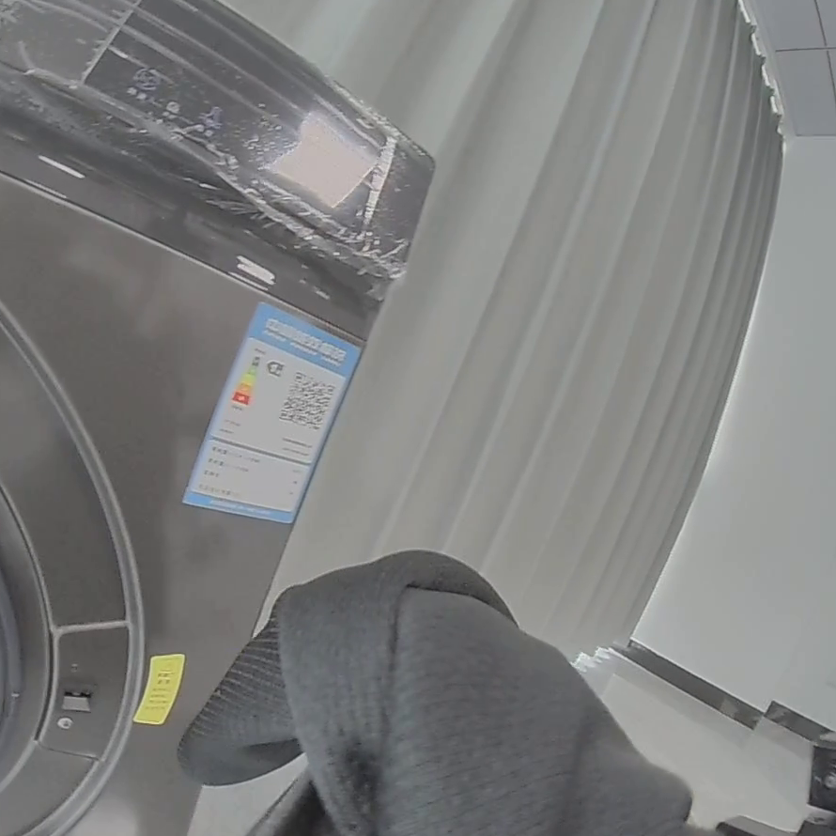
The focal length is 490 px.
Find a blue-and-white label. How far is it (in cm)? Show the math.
Location: (292, 374)
Edges: (236, 514), (310, 323)
Apparent span = √((310 − 236)² + (514 − 323)²) = 205 px
True span ≈ 11.0 cm
Distance = focal length × true span / apparent span = 490 × 11.0 / 205 = 26.3 cm
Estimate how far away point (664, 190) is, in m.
1.225
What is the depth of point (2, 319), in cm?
16.6
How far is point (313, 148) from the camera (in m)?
0.222
